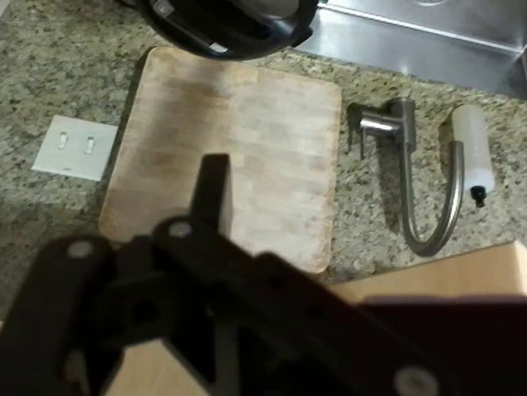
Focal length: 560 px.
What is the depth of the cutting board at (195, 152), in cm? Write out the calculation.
Physical span ≈ 38.0 cm
Edges: (121, 140), (334, 175)
Span in the image = sqrt((334 - 121)^2 + (175 - 140)^2) = 216 px
Distance = focal length * physical span / span in the image = 560 * 38.0 / 216 = 98.5 cm
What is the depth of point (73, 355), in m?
0.082
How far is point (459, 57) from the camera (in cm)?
116.5
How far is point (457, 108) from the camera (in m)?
1.146
